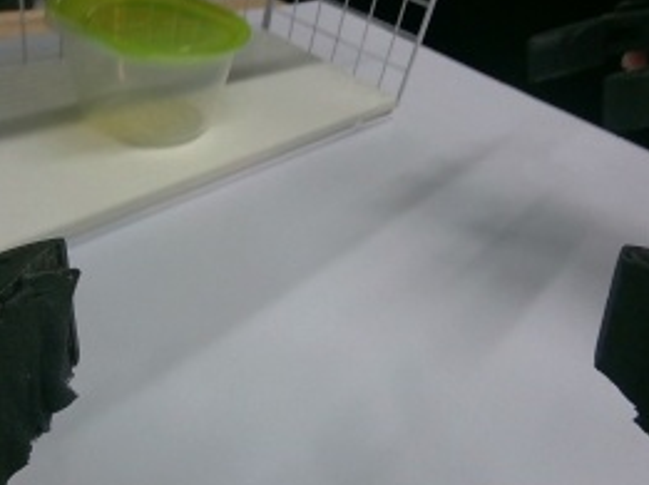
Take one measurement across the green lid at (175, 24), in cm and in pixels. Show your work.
Real size ≈ 10.3 cm
Edge pixels: (49, 9), (249, 34)
Apparent size = √((249 - 49)² + (34 - 9)²) = 202 px
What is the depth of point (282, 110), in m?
0.379
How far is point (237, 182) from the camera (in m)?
0.325
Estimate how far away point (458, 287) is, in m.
0.293
